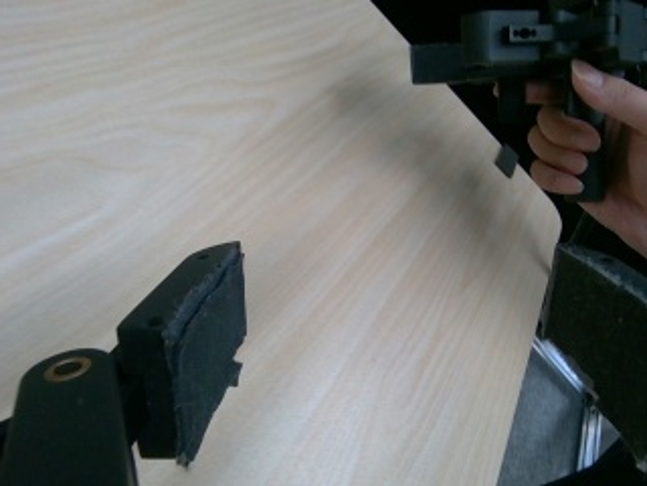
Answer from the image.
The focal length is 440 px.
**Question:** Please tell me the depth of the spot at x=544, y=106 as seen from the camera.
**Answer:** Around 284 mm

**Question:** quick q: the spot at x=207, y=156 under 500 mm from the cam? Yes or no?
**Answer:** Yes

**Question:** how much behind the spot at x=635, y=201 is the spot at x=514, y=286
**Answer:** Around 45 mm

